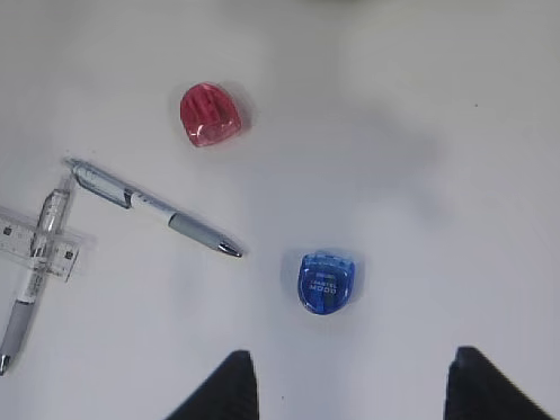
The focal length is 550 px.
jaw tip to the blue pencil sharpener at (322, 282) distance: 25.1 cm
